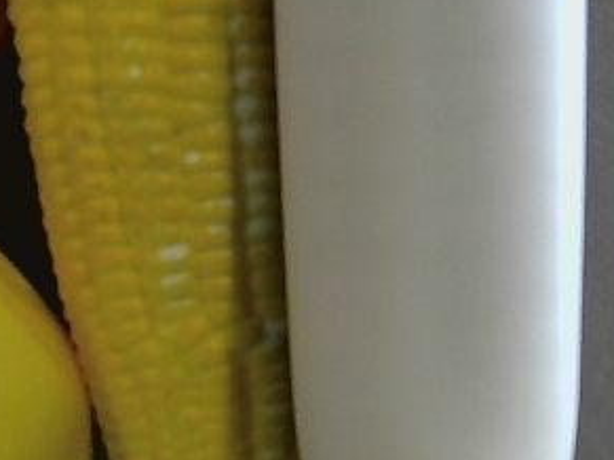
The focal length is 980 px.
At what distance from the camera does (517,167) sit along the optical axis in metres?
0.11

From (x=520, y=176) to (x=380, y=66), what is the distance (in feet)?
0.06

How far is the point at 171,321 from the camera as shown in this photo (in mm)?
134

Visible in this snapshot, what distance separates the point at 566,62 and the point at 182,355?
6.4 cm

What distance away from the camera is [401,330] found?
0.11 meters

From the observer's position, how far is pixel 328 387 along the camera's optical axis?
4.42 inches

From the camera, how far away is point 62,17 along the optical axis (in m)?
0.13

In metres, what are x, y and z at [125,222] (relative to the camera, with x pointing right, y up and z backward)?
(-0.024, 0.001, -0.134)

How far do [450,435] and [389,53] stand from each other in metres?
0.04

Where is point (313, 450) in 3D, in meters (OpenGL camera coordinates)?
(0.001, -0.026, -0.115)

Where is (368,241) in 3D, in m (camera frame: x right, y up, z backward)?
(0.007, -0.001, -0.108)

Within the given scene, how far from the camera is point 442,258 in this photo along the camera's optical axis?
10.6 cm

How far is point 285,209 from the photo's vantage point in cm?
11.9

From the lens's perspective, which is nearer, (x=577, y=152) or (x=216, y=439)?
(x=577, y=152)

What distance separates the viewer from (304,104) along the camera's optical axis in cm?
11.3

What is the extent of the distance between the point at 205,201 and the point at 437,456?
47mm

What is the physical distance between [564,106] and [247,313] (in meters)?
0.05

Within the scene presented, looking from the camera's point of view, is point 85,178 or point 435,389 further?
point 85,178

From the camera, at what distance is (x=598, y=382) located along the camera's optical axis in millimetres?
203

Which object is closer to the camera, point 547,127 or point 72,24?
point 547,127
